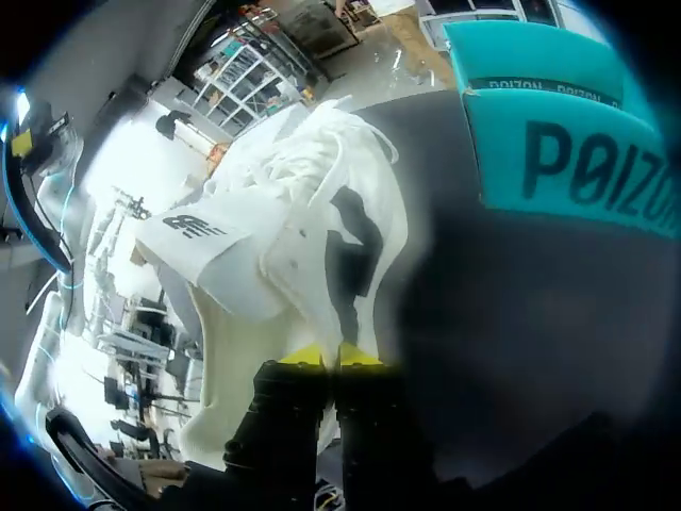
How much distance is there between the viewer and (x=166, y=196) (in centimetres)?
338.3

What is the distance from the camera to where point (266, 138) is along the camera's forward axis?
46.2 cm

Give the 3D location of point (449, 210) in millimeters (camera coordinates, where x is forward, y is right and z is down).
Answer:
(250, 145, -60)

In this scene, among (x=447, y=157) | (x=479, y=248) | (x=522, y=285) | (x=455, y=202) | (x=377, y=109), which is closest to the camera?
(x=522, y=285)

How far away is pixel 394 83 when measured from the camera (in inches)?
71.05

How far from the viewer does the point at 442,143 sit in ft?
0.951

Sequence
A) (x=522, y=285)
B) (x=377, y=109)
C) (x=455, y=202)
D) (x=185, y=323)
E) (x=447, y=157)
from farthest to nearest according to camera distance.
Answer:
(x=185, y=323) → (x=377, y=109) → (x=447, y=157) → (x=455, y=202) → (x=522, y=285)

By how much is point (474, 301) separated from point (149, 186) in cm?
488.7

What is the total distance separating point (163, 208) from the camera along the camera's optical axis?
3.369 m

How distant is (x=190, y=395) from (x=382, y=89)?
351.9 centimetres

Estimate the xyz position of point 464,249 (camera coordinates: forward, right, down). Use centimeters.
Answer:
(22.3, 14.7, -1.0)

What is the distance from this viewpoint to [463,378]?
0.174 metres

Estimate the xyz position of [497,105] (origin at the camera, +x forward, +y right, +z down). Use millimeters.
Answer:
(101, 119, -111)

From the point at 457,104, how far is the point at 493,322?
37.3 cm

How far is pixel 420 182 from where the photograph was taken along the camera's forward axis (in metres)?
0.289

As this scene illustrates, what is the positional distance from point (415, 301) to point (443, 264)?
0.173 ft

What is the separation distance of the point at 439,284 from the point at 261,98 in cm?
437.9

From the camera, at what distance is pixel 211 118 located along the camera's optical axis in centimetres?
369.9

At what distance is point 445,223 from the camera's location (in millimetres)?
248

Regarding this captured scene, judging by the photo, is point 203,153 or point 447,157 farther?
point 203,153

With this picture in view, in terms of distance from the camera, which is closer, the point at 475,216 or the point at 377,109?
the point at 475,216

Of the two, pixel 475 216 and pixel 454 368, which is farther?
pixel 475 216

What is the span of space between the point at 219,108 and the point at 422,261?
5.360 m
